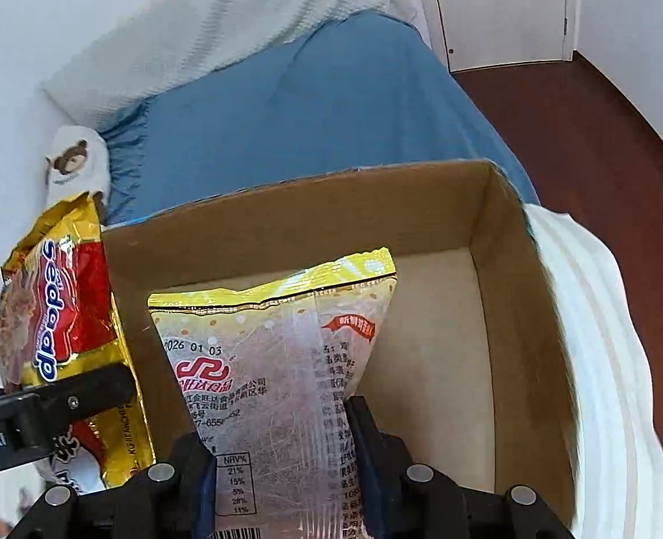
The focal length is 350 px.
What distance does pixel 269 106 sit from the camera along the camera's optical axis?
1067 millimetres

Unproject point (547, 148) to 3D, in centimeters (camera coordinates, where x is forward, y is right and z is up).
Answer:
(126.3, 94.3, 54.6)

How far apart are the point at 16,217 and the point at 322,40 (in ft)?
4.409

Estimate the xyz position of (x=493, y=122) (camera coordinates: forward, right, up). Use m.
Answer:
(1.383, 0.740, 0.672)

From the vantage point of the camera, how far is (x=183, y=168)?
1.063m

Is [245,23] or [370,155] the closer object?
[370,155]

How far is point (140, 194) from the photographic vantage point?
3.547ft

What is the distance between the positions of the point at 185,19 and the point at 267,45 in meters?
0.369

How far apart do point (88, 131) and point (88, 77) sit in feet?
1.048

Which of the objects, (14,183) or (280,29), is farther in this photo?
(280,29)

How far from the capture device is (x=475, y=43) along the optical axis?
1.475m

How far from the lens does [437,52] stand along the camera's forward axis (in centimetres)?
152.5

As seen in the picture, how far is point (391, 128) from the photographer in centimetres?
86.0

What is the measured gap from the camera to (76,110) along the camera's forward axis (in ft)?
4.193

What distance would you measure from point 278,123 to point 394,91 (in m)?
0.362

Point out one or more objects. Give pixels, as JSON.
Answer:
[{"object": "box", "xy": [440, 360]}]

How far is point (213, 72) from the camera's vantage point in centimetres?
130.6
